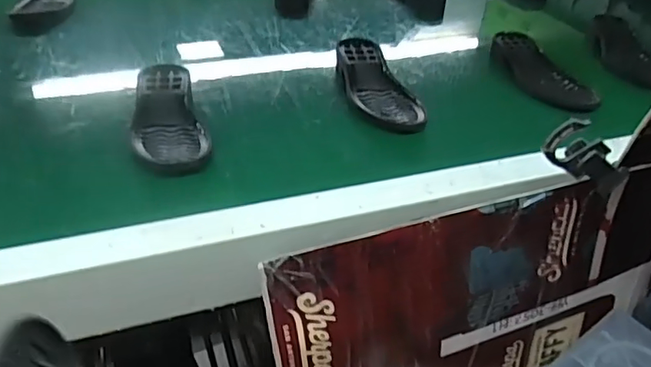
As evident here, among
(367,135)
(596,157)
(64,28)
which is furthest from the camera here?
(64,28)

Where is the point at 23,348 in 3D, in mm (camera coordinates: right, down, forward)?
(-137, 75, 253)

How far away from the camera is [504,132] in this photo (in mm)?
661

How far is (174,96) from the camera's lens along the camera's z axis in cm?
64.8

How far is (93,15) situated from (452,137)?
587 millimetres

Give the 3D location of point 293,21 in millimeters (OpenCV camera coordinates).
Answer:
(-50, -256, 900)

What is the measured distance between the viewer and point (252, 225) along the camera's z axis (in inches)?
19.01

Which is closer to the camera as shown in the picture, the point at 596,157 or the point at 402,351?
the point at 596,157

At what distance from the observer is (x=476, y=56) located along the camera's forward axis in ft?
2.70

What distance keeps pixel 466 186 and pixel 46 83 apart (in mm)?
523

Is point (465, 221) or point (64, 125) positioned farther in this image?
point (64, 125)

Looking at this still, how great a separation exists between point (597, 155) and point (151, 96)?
476 mm

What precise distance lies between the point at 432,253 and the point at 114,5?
2.246 feet

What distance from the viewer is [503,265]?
21.95 inches

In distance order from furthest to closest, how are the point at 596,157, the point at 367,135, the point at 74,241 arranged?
the point at 367,135 > the point at 596,157 > the point at 74,241

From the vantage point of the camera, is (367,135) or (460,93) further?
(460,93)

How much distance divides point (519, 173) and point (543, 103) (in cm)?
21.8

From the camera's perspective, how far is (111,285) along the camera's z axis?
1.562 ft

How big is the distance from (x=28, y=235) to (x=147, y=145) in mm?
143

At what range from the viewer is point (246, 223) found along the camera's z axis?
48.3 cm

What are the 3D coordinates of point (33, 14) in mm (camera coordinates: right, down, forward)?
(-442, -256, 872)

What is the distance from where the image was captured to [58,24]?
0.85 meters

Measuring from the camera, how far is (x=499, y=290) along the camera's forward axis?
0.57m
